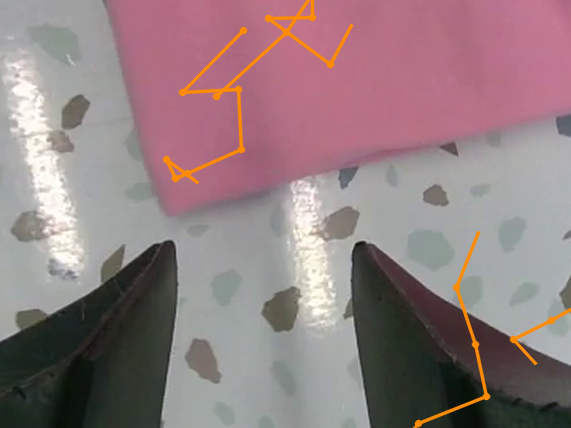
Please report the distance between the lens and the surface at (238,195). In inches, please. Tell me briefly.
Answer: Depth: 9.5 inches.
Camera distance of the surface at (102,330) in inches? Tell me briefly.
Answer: That's 3.6 inches.
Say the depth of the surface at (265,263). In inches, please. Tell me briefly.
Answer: Depth: 9.8 inches.
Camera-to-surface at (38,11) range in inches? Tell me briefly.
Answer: Its depth is about 8.6 inches.
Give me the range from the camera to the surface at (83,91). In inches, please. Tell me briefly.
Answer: Around 8.9 inches.
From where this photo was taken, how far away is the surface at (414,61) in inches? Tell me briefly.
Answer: The surface at (414,61) sits about 9.4 inches away.
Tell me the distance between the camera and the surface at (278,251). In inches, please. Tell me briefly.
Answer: 9.8 inches, roughly.
